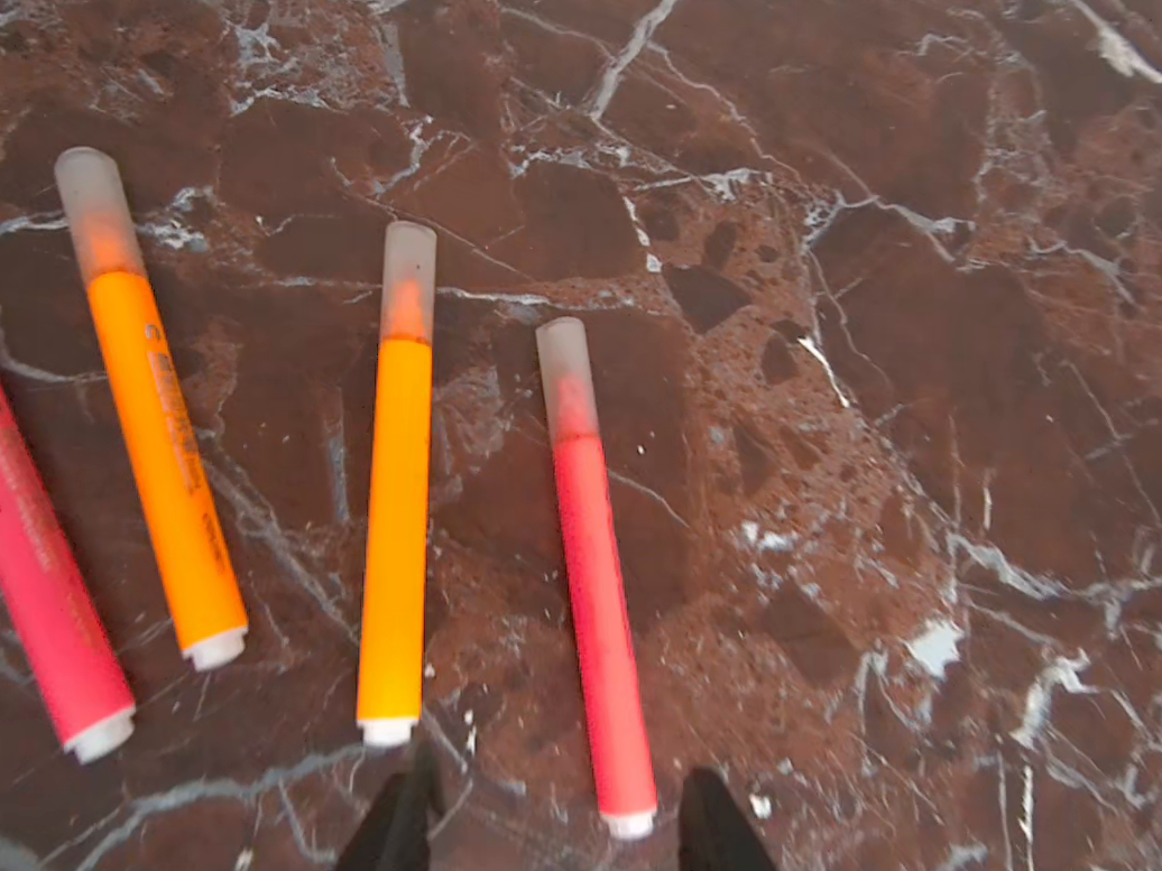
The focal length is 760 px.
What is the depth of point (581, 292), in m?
0.248
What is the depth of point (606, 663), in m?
0.203
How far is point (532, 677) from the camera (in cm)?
20.9
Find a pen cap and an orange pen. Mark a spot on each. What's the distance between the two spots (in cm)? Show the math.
Pen cap: at (90, 184), depth ≈ 20.6 cm
Orange pen: at (202, 591), depth ≈ 18.3 cm
Difference across the image ≈ 10.6 cm
Depth difference = 20.6 - 18.3 = 2.3 cm
Straight-line distance = √(difference across the image² + depth difference²) = √(10.6² + 2.3²) = 10.8 cm
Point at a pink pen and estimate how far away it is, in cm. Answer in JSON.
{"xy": [82, 684], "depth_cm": 17.2}
